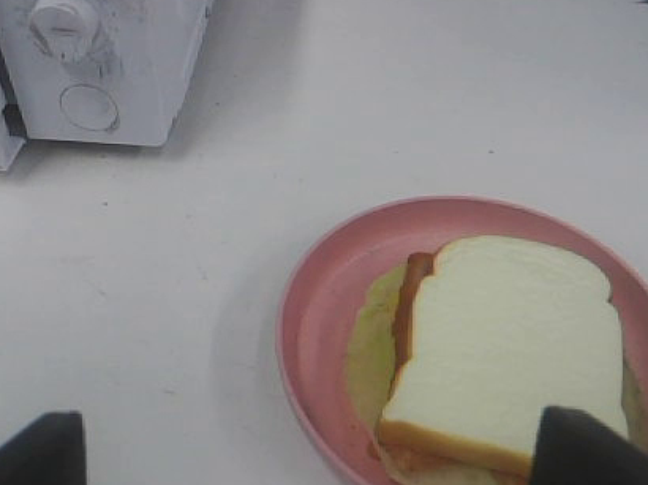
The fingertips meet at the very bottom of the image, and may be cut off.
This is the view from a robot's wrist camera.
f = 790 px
(1) Left or right of the claw is the soft white-bread sandwich?
1. left
2. right
Solution: 2. right
(2) What about the pink plate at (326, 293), within 72 cm of the jaw tips?
1. Yes
2. No
Solution: 1. Yes
(3) Distance the end effector must still advance to draw level with the soft white-bread sandwich?
1. 24.9 cm
2. 43.0 cm
Solution: 1. 24.9 cm
